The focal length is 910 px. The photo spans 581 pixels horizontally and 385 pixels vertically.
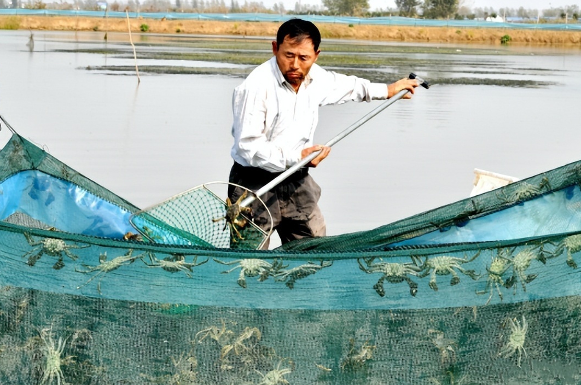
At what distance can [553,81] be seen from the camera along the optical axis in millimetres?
21141

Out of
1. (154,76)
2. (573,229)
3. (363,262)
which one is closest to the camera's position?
(363,262)

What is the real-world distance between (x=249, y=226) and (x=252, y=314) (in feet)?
3.30

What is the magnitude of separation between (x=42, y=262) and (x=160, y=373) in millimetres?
510

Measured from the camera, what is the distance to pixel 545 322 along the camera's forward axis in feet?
9.50

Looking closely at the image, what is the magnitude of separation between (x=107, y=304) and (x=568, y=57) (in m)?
33.5

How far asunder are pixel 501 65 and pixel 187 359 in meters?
26.0

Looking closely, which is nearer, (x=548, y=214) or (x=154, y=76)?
(x=548, y=214)

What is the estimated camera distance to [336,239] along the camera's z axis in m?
3.56

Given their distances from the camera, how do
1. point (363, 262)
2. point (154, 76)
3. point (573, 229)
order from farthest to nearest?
point (154, 76) > point (573, 229) > point (363, 262)

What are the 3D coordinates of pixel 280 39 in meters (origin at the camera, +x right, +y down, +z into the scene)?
(-0.04, -0.64, 3.80)

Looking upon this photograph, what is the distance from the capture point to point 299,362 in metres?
2.85

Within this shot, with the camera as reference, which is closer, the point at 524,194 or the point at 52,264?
the point at 52,264

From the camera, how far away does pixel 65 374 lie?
9.50ft

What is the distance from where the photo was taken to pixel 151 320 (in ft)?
9.30

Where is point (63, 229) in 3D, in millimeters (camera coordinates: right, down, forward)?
(-1071, 174, 4301)

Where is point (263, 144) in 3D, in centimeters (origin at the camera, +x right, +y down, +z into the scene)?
(-11, -20, 377)

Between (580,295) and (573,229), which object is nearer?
(580,295)

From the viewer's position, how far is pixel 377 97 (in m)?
4.34

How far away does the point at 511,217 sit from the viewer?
3800 millimetres

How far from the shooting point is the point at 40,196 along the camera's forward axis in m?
4.34

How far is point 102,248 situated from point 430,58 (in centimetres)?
2769

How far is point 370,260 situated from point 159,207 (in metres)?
1.30
